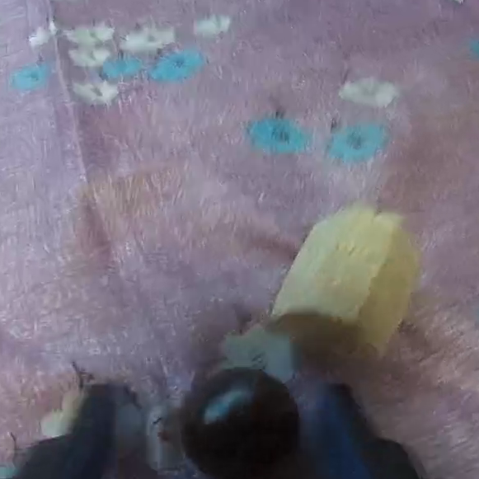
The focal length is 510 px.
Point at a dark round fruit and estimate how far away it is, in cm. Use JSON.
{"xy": [239, 416], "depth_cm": 10.7}
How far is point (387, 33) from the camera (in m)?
0.236
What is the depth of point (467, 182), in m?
0.172
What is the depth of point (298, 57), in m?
0.220
